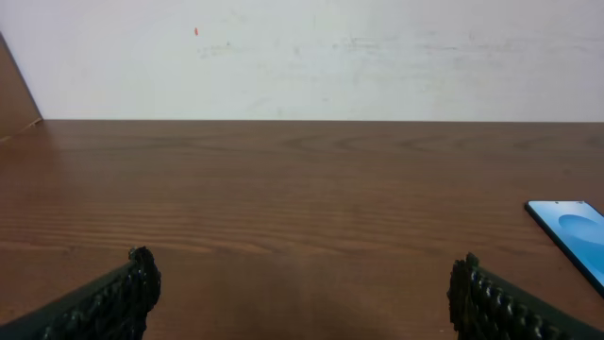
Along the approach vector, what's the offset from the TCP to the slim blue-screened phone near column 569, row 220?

21.8 centimeters

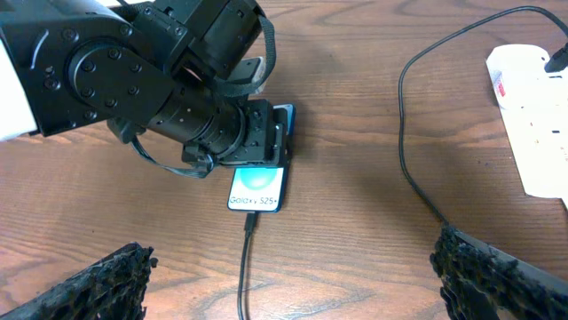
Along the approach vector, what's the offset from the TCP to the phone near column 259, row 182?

24.3 centimeters

